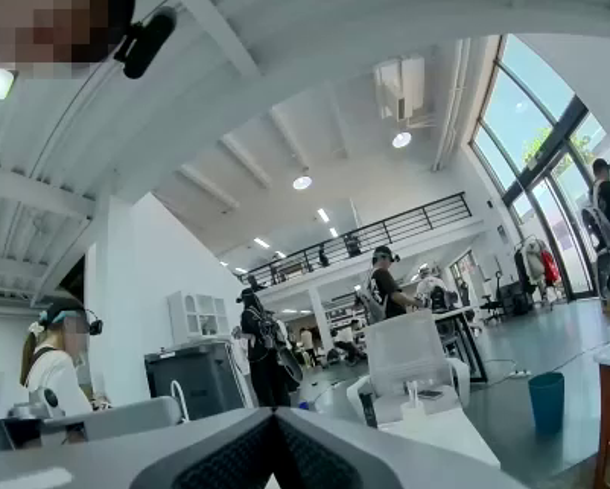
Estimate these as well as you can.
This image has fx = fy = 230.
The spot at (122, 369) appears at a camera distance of 1.07 metres.
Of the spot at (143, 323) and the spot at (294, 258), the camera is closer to the spot at (143, 323).
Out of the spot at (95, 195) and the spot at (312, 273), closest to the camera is the spot at (95, 195).
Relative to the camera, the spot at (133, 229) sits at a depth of 1.64 metres.
